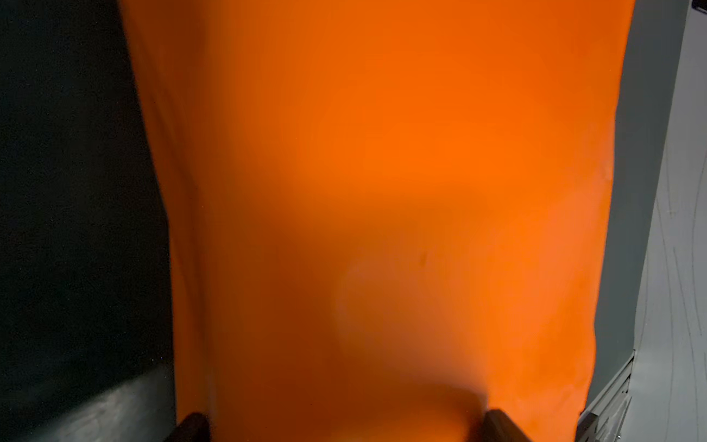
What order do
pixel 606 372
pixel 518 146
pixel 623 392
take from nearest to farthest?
pixel 518 146
pixel 606 372
pixel 623 392

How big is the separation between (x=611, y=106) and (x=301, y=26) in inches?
3.55

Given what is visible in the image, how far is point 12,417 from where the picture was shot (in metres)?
0.085

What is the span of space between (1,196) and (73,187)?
0.52 inches

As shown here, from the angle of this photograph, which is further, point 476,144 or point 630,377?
point 630,377

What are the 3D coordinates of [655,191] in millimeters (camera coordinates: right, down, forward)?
(441, -39, 547)

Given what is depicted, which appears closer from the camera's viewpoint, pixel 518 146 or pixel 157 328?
pixel 518 146

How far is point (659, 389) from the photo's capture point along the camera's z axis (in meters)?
0.597

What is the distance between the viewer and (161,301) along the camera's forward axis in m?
0.105

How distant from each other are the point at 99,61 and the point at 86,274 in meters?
0.050

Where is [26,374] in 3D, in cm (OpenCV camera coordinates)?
(-8.0, 3.5, 8.6)

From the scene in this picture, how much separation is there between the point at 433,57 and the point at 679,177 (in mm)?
664

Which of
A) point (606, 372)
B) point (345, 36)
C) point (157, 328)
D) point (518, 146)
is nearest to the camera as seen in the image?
point (345, 36)

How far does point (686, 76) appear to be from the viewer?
52.2 cm

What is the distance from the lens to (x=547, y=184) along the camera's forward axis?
8.7 centimetres

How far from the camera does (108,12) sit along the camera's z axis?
87mm

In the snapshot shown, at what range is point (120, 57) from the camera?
0.090 m

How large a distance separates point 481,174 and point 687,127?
647mm

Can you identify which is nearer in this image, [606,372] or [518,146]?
[518,146]

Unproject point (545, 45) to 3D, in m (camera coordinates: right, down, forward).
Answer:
(0.039, -0.033, 0.076)

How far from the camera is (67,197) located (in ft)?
0.284

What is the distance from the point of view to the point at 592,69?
8.8 centimetres
